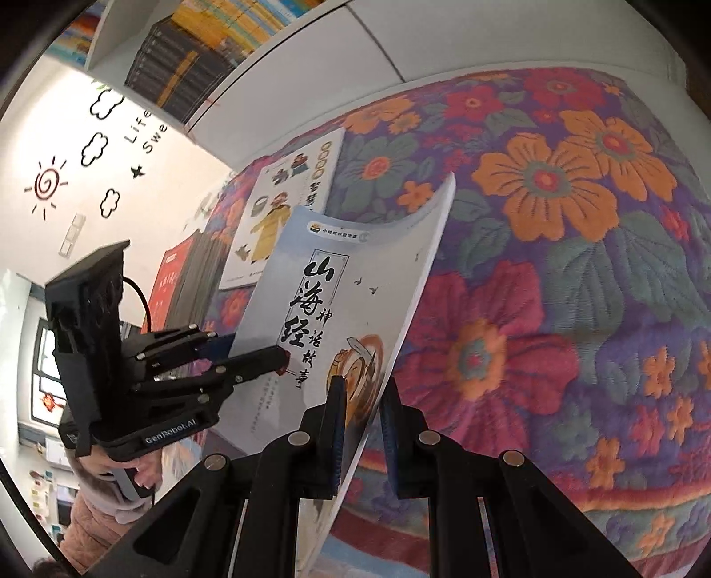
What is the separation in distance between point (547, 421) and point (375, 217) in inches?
7.93

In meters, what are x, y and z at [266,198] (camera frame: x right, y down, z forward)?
(-0.132, -0.166, 0.351)

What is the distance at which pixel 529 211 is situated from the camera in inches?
6.01

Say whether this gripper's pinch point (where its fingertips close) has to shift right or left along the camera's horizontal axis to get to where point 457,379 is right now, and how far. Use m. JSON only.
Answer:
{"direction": "right", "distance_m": 0.056}

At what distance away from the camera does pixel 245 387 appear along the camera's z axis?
18.7cm

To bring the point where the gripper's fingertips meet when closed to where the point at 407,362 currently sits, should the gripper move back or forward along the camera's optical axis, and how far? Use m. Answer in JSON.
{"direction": "forward", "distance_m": 0.042}

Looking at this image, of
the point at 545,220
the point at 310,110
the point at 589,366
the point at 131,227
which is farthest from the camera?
the point at 131,227

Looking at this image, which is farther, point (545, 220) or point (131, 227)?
point (131, 227)

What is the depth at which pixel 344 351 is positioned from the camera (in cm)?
16.9

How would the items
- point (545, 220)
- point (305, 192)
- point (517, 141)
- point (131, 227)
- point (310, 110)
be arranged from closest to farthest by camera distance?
point (545, 220) < point (517, 141) < point (305, 192) < point (310, 110) < point (131, 227)

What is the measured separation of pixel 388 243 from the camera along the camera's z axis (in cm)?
18.4

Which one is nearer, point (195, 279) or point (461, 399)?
point (461, 399)

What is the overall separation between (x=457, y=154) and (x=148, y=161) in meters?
1.89

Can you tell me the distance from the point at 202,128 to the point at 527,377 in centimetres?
72.5

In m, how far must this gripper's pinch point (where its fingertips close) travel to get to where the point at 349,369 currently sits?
0.03

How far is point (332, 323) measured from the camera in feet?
0.61

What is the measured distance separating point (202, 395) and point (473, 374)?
0.16 m

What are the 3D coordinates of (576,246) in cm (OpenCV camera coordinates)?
(13.7, -4.4, 12.8)

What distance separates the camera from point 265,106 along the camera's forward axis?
0.40m

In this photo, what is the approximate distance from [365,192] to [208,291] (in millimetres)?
276

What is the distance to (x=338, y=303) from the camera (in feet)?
0.62

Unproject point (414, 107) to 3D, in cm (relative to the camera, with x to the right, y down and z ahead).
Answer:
(6.7, -25.1, 25.6)

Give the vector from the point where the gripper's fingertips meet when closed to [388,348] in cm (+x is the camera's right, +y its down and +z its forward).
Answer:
(1.3, -2.1, 0.0)

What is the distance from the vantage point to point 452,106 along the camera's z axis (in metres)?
0.22

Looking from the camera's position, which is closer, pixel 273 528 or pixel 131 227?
pixel 273 528

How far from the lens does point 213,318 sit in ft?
1.07

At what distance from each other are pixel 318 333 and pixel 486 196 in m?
0.16
